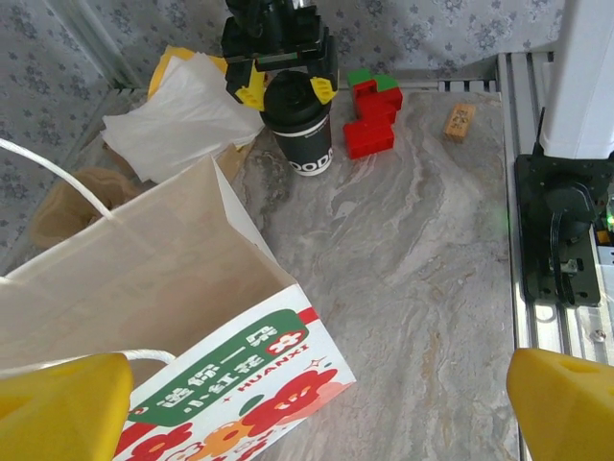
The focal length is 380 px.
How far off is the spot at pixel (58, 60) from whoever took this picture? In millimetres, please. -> 666 millimetres
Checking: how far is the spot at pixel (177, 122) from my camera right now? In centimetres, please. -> 59.2 centimetres
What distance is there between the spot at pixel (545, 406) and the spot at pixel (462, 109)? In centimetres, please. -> 53.3 centimetres
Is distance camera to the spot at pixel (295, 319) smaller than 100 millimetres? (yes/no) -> no
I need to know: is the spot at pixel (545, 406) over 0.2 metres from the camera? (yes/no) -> no
